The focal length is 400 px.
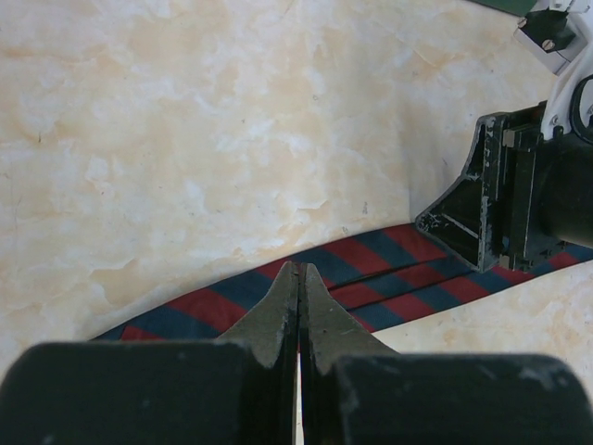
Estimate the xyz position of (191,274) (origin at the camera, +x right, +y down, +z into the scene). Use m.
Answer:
(-0.074, 0.037, 0.282)

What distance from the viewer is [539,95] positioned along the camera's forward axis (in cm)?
39.6

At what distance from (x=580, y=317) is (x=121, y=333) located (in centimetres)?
40.8

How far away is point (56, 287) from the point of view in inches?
10.12

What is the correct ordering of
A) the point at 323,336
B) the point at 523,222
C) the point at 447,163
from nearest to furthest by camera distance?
the point at 323,336 → the point at 523,222 → the point at 447,163

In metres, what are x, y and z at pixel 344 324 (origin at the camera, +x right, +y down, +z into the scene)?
(0.011, 0.023, 0.090)

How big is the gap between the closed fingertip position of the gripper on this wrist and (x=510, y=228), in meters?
0.156

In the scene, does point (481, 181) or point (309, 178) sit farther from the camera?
point (309, 178)

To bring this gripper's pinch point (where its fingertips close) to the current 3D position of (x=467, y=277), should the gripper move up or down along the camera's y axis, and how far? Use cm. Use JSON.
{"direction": "down", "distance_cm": 2.8}

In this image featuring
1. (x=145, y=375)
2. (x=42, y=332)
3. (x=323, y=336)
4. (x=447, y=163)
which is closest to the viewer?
(x=145, y=375)

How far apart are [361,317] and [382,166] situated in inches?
4.92

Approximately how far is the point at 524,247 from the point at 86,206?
0.278 metres

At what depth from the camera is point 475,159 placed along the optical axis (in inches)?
9.72

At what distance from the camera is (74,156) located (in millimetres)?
268

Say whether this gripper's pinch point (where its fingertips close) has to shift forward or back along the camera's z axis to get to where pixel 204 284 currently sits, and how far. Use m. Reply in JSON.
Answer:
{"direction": "forward", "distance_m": 0.135}

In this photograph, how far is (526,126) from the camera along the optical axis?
222mm

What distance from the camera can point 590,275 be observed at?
15.37 inches

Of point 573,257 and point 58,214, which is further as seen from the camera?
point 573,257

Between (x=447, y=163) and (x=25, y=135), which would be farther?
(x=447, y=163)

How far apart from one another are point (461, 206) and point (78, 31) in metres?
0.295

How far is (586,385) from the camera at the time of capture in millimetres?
375

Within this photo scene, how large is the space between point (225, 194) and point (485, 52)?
288mm

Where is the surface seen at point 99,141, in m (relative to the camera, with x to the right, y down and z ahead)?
(-0.135, -0.056, 0.274)

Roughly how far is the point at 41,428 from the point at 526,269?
27.0 cm

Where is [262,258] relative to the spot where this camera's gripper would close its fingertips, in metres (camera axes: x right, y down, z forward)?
(-0.026, 0.007, 0.149)

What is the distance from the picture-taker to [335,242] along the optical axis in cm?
31.4

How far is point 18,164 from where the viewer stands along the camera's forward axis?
0.258m
